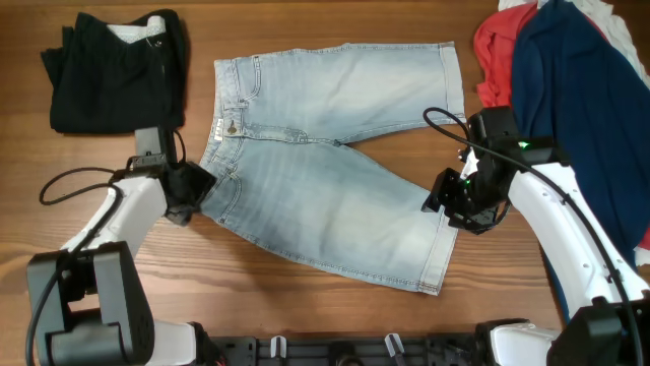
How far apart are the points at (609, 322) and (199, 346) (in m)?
0.54
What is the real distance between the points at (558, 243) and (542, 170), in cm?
9.3
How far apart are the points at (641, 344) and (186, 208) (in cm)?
67.4
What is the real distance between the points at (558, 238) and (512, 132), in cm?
19.6
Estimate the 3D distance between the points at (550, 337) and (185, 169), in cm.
62.1
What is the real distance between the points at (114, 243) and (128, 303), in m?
0.06
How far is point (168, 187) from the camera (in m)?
0.65
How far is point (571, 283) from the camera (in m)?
0.46
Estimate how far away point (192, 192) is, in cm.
79.8
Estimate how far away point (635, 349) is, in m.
0.45
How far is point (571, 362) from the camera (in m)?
0.44
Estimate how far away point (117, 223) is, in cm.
50.7
